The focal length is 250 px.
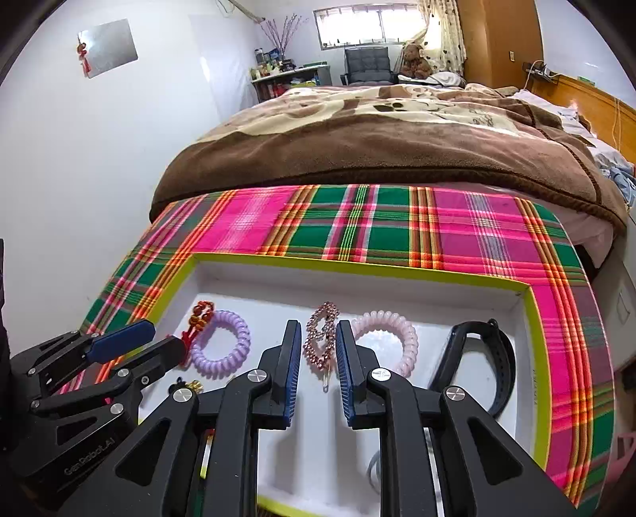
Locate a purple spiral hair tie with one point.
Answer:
(221,344)

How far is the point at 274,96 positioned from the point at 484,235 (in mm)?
2683

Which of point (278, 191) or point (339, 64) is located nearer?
point (278, 191)

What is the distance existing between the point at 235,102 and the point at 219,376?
7.891 ft

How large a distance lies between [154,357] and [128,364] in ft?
0.059

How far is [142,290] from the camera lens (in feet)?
0.783

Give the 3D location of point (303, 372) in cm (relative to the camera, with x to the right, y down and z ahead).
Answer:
(-0.8, 6.8, 14.8)

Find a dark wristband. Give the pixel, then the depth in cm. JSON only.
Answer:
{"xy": [477, 358], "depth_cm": 12.6}

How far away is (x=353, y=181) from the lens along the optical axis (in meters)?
0.544

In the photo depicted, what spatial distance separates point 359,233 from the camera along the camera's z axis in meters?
0.229

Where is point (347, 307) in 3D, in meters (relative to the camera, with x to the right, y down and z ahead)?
(0.023, 0.029, 0.173)

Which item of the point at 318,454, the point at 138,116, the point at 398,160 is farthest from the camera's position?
the point at 138,116

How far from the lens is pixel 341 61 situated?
1916 millimetres

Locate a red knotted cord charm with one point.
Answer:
(199, 318)

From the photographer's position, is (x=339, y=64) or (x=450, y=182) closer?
(x=450, y=182)

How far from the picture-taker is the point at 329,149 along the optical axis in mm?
568

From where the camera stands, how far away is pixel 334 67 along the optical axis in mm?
1993

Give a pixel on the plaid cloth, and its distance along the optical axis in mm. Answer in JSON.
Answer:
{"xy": [398, 227], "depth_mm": 225}

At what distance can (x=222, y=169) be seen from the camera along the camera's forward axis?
0.619m

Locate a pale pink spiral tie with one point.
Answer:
[392, 338]

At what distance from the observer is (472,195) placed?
0.242 meters

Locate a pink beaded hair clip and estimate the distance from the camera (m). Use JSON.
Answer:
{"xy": [320, 340], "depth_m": 0.157}

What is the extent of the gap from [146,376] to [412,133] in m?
0.715
